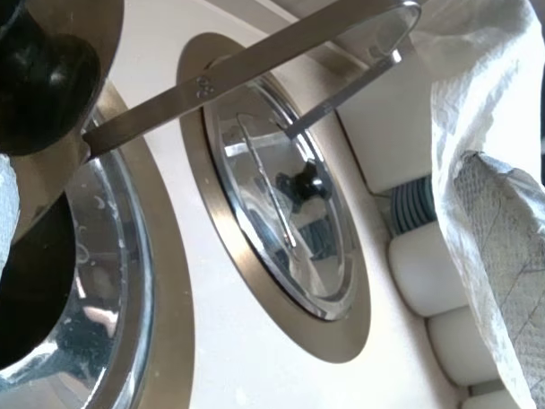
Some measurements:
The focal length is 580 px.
what depth is the spot at pixel (38, 347) at
(1) 22 cm
(2) 2 cm
(3) 5 cm
(4) 10 cm
(1)
which of the spot at pixel (410, 387) and the spot at pixel (345, 54) does the camera see from farther away
(1) the spot at pixel (410, 387)
(2) the spot at pixel (345, 54)
(2)
Distance of the spot at pixel (227, 388) from the lens?
(1) 18 cm
(2) 33 cm
(3) 10 cm
(4) 61 cm
(2)
How far apart are the spot at pixel (435, 293) and the spot at pixel (410, 387) in real space, point to point?
(1) 25 cm
(2) 9 cm
(3) 15 cm
(3)
Along the viewing direction, how far away is the spot at pixel (435, 293)?
(1) 49 cm
(2) 74 cm
(3) 110 cm
(4) 33 cm
(2)
depth of the spot at pixel (235, 133)
(1) 24 cm
(2) 48 cm
(3) 95 cm
(2)
